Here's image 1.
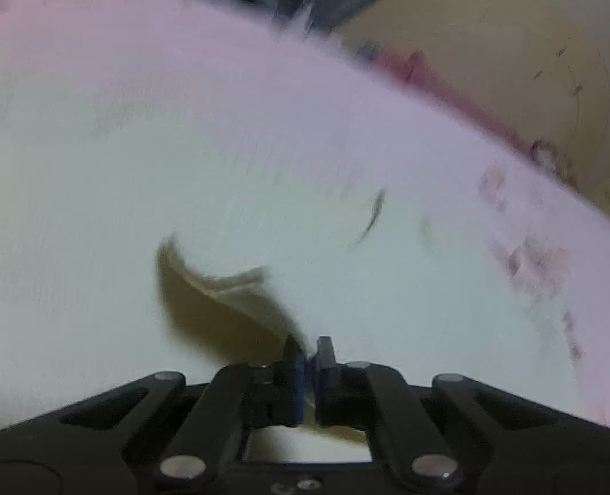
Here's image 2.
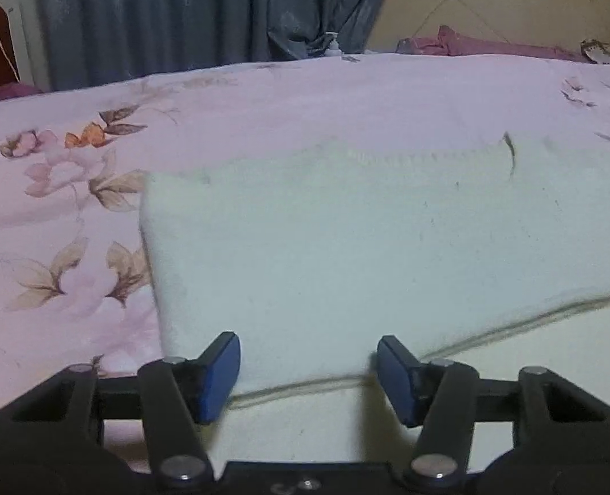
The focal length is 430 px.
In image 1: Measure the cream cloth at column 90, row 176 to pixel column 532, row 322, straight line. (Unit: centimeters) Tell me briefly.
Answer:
~34.8 centimetres
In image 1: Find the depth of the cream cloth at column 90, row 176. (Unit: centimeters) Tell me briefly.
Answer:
16.9 centimetres or so.
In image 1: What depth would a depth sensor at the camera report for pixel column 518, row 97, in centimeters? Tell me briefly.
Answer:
Somewhere near 172.8 centimetres.
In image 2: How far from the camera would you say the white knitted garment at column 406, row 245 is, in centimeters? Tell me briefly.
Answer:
About 22.2 centimetres from the camera.
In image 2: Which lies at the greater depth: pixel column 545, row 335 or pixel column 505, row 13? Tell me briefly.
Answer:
Pixel column 505, row 13, by depth.
